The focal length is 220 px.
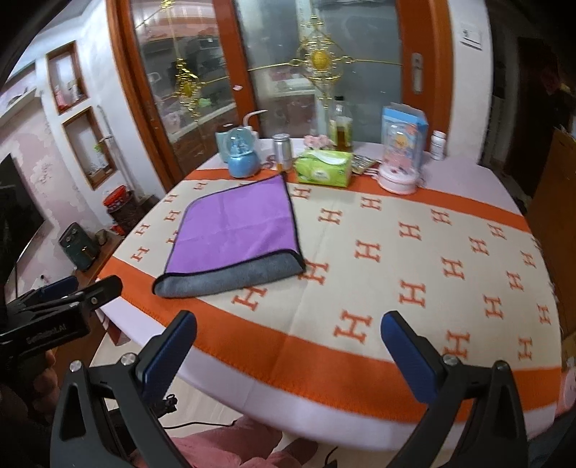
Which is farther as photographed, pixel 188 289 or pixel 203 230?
pixel 203 230

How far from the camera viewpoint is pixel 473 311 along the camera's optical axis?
260 millimetres

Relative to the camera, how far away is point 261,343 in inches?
11.68

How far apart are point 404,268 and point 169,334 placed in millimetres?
366

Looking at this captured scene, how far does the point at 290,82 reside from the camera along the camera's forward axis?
0.696m

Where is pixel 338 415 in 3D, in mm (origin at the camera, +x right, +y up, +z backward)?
(62, -211, -213)

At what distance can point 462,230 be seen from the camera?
1.248 ft

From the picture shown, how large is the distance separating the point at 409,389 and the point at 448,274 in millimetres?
216

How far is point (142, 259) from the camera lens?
1.517ft

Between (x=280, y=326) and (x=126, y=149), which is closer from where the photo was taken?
(x=280, y=326)

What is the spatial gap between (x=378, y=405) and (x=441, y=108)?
867 mm

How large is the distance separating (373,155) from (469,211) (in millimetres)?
365

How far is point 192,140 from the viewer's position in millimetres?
1113

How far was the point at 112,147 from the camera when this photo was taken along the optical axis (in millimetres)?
1157

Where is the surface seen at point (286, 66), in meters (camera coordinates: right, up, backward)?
(-0.009, 0.703, -0.642)

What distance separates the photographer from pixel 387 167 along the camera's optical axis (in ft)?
1.610

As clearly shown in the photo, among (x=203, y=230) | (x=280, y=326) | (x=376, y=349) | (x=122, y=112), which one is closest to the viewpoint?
(x=376, y=349)

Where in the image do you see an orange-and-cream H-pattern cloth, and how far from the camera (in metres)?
[414, 259], 0.355 metres
